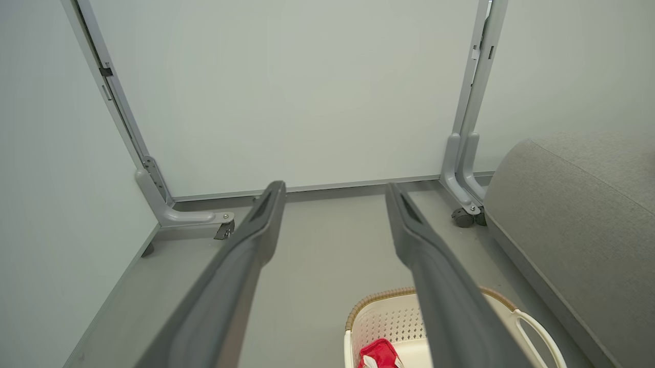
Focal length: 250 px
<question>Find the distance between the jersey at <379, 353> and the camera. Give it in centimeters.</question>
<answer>47.4</answer>
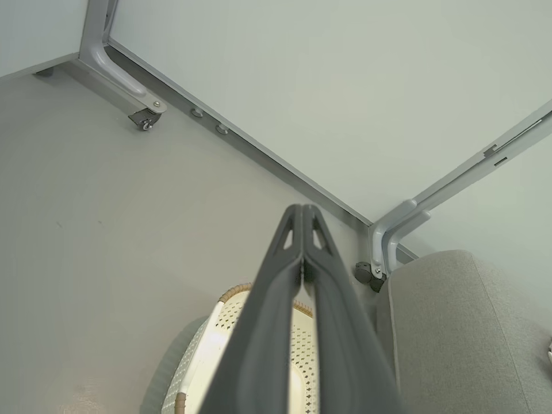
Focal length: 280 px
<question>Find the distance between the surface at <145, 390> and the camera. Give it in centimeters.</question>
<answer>44.2</answer>
